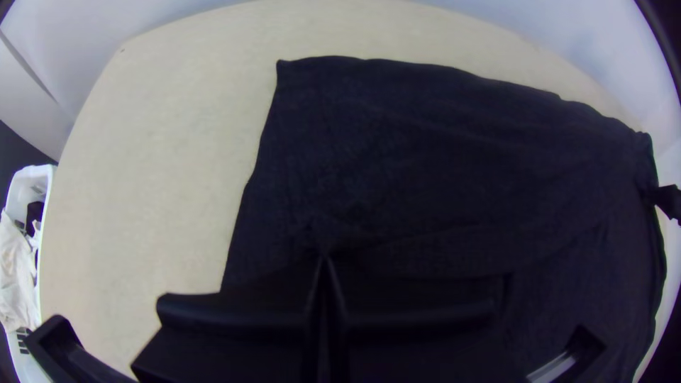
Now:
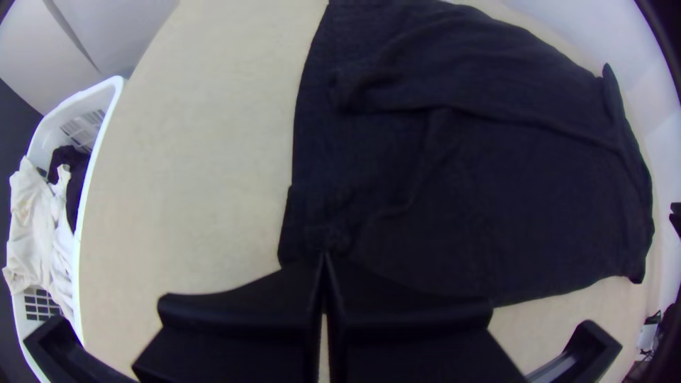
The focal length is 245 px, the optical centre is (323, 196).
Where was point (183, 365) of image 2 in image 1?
on the gripper
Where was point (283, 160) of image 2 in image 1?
hidden
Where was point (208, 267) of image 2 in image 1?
out of view
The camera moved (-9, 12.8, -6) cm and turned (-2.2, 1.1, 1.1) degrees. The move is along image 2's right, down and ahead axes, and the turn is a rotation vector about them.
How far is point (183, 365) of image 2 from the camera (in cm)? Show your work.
In image 1: it moves with the camera, so can't triangulate
Depth ≈ 2.9 cm
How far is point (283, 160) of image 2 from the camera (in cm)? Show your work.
In image 1: hidden, so can't triangulate
Depth ≈ 16.4 cm
